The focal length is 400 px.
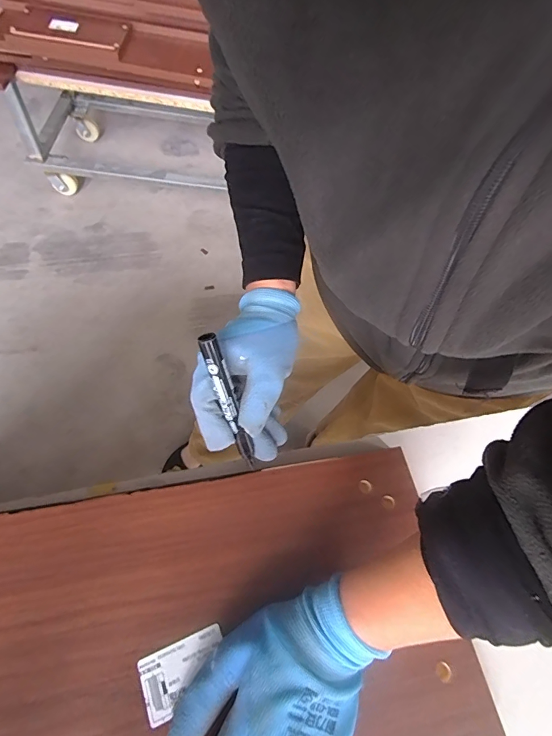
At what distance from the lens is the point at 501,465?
0.226m

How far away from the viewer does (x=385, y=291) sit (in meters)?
0.233

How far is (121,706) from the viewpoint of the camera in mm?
274

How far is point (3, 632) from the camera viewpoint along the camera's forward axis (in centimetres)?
28.7

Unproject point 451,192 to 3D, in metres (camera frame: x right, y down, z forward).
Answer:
(0.078, -0.078, 0.180)

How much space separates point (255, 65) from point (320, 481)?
1.021ft

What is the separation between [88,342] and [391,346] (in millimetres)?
1193

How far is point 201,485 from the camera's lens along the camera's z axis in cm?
35.3

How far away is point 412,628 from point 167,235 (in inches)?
64.21

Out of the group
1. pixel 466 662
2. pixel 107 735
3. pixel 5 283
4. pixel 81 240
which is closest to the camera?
pixel 107 735

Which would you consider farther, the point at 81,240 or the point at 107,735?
the point at 81,240

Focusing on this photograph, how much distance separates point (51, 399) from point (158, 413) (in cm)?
31.7

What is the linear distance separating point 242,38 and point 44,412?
3.997ft

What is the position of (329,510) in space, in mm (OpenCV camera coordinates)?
(48, 126, 358)

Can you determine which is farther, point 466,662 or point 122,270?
point 122,270

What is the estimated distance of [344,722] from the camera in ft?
0.874

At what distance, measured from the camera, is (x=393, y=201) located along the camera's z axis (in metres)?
0.204

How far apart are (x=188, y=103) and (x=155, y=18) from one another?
20.9 centimetres

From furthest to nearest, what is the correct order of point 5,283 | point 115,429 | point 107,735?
1. point 5,283
2. point 115,429
3. point 107,735

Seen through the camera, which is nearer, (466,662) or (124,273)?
(466,662)

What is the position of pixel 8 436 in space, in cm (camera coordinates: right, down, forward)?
(-74.7, 19.1, 112.8)

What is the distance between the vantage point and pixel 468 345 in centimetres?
23.1

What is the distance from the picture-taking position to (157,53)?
3.391 ft
